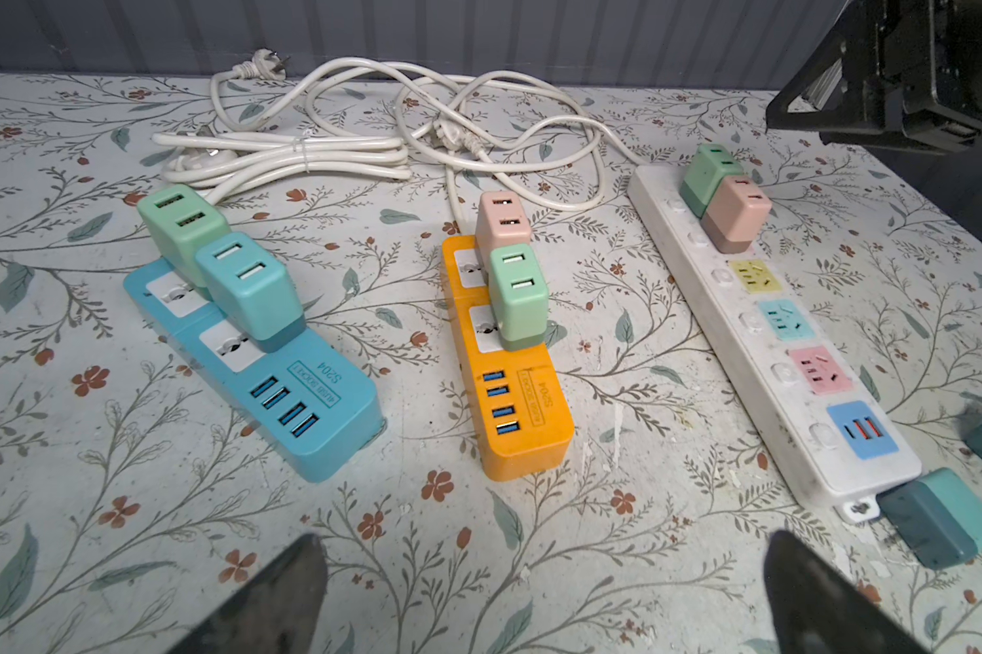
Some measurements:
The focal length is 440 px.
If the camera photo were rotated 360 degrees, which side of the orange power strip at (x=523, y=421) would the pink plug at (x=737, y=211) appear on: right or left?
right
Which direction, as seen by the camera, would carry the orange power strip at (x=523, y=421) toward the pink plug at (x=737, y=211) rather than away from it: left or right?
right
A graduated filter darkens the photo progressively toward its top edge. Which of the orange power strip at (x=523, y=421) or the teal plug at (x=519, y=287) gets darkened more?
the teal plug
